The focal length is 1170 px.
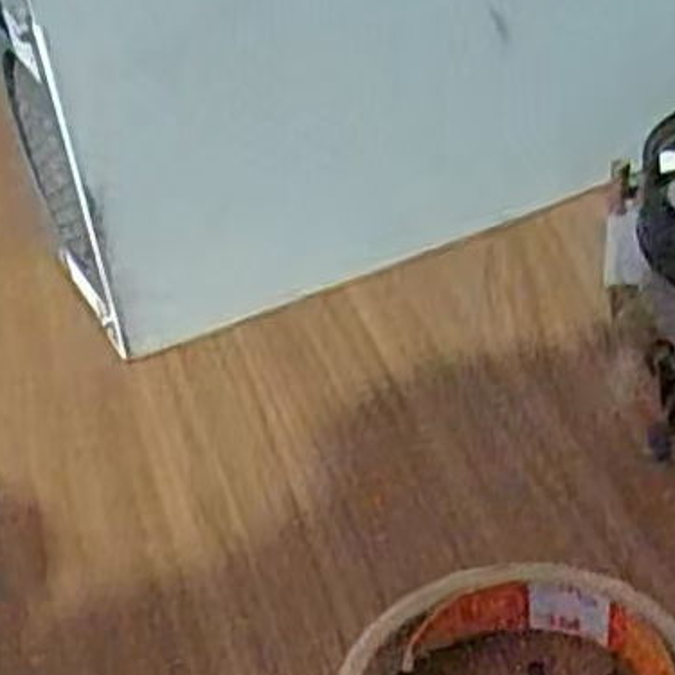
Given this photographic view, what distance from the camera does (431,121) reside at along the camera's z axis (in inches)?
19.15

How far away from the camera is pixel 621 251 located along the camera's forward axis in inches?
15.84

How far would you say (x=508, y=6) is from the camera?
42.2 centimetres

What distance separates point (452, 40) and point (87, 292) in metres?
0.16

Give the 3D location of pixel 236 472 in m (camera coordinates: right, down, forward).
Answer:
(-0.032, 0.043, 0.370)

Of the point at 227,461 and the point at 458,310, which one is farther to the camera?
the point at 458,310

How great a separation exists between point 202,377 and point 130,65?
0.11 metres

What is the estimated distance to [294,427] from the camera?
37.8cm

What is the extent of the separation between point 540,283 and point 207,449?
14.0 centimetres

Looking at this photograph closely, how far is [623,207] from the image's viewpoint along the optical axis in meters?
0.39

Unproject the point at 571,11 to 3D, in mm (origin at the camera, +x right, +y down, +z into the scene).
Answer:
(84, -115, 437)

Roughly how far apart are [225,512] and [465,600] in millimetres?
93

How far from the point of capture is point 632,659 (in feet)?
0.97

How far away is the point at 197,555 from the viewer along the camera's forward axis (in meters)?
0.35

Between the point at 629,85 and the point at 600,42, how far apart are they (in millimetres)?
32

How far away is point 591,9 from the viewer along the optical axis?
0.44 m

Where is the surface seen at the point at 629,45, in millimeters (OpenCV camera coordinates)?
(111, -110, 465)

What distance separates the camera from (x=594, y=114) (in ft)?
1.63
